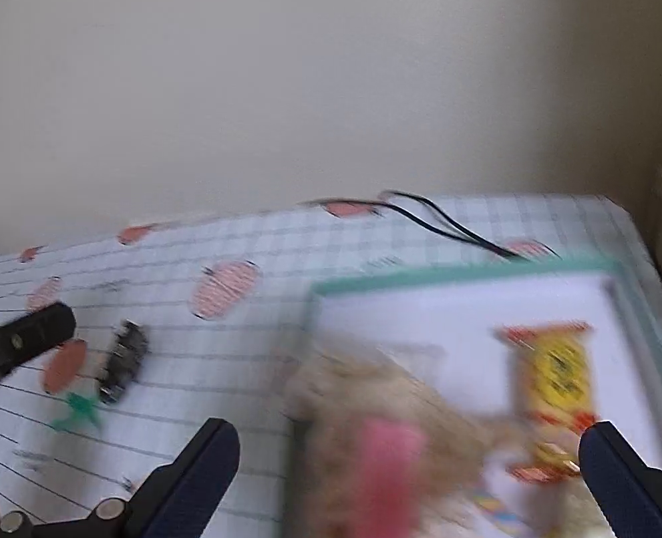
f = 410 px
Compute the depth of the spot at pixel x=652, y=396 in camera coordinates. about 18.5 centimetres
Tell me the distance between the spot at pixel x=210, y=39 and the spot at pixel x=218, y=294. about 27.4 centimetres
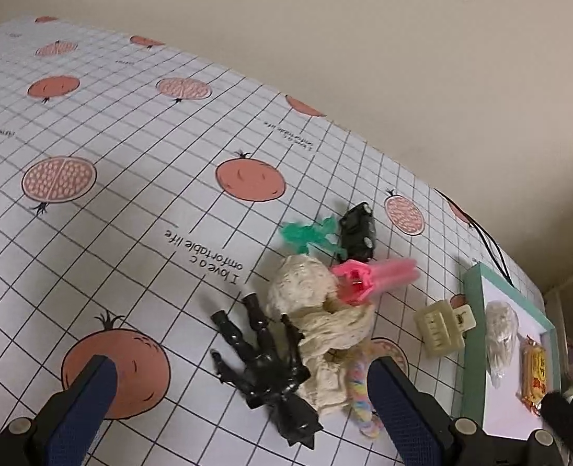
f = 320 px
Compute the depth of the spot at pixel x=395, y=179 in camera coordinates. about 42.8 centimetres
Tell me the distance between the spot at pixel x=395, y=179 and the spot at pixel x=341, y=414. about 32.2 centimetres
